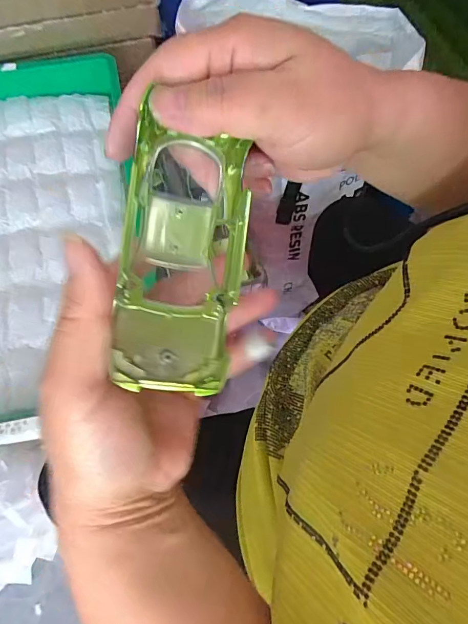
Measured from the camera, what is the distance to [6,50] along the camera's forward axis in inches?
25.04

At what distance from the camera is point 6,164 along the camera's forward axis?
0.59 metres

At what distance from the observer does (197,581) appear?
0.622 ft

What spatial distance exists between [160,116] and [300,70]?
0.06 meters

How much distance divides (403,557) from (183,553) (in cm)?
9.8

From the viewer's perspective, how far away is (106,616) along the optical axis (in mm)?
174

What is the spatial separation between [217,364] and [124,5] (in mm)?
678

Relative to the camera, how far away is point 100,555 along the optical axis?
172 millimetres

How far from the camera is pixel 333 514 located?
167mm

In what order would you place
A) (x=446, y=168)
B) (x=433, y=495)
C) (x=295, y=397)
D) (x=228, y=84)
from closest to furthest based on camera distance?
1. (x=433, y=495)
2. (x=228, y=84)
3. (x=446, y=168)
4. (x=295, y=397)

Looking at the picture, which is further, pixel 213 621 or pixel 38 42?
pixel 38 42

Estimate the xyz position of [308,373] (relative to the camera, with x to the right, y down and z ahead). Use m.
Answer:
(0.063, 0.052, 0.345)

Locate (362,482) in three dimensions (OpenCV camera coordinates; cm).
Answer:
(5.2, 6.9, 16.7)

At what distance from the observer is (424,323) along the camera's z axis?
19.6cm

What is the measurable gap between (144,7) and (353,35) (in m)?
0.35

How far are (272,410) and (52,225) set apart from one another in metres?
0.40

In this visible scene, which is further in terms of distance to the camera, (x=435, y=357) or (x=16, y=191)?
(x=16, y=191)

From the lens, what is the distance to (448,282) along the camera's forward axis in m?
0.20

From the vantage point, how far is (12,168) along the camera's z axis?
0.59 meters

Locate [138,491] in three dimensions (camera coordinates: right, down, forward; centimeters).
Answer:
(-4.3, 8.0, 18.3)

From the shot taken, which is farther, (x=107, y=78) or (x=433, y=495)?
(x=107, y=78)

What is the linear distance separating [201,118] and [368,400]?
5.75 inches

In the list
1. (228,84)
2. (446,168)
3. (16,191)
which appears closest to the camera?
(228,84)
